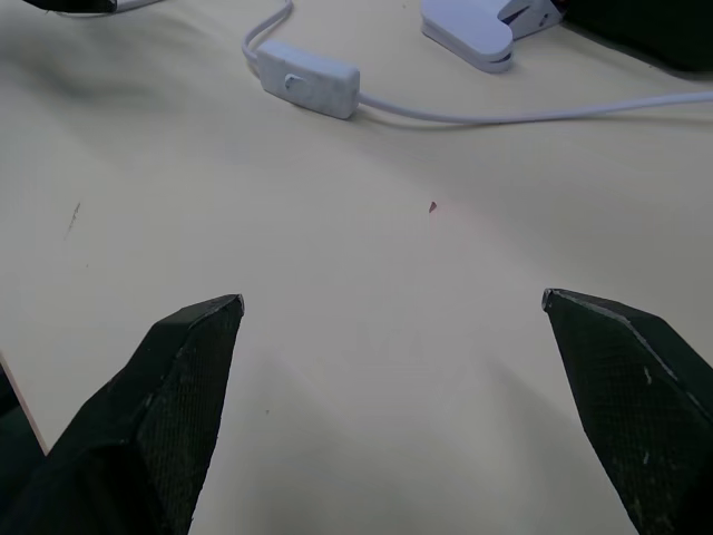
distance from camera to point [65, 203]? About 195 mm.
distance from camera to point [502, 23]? About 271 mm.
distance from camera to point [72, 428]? About 57 mm.
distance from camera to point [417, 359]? About 147 mm.
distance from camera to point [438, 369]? About 144 mm.
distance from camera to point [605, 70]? About 282 mm.
